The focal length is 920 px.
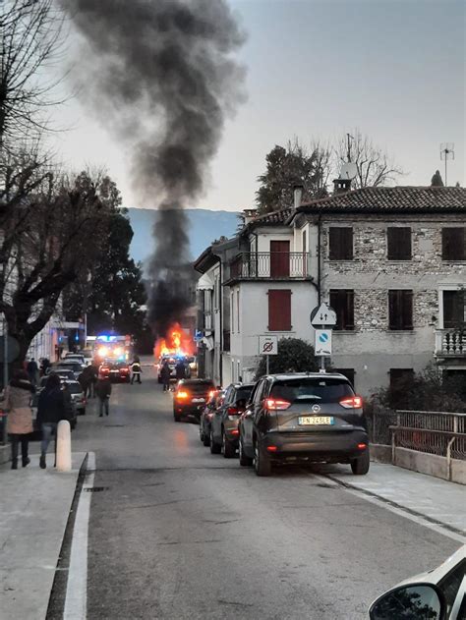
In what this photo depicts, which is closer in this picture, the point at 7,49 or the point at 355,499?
the point at 355,499

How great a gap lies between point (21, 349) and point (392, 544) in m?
28.3

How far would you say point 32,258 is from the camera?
40.0 m

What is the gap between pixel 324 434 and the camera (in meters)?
14.2

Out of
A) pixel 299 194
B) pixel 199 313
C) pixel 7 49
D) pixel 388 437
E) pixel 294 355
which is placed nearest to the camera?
pixel 7 49

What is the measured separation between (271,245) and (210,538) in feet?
129

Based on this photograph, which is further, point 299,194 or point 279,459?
point 299,194

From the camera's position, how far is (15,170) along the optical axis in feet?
72.1

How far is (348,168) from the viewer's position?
52.7m

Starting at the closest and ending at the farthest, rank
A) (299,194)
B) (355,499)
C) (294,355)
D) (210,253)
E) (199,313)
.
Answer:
1. (355,499)
2. (294,355)
3. (299,194)
4. (210,253)
5. (199,313)

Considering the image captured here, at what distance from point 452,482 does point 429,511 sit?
3331mm

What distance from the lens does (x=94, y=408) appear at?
43781mm

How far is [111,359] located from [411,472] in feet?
175

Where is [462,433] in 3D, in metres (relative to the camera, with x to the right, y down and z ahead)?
(3.48, 1.88, 13.92)

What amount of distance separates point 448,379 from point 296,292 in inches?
331

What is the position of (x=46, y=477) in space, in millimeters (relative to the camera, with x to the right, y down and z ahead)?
(-3032, 2720, 14953)

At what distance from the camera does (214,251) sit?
57.3 m

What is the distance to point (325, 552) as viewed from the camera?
8.30 meters

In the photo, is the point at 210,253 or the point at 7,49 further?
the point at 210,253

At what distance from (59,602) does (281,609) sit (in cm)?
165

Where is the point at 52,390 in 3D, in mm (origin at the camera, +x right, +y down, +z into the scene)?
(-3268, 1460, 16641)

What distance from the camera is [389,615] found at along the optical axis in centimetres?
295

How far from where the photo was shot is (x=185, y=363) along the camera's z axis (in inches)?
2598
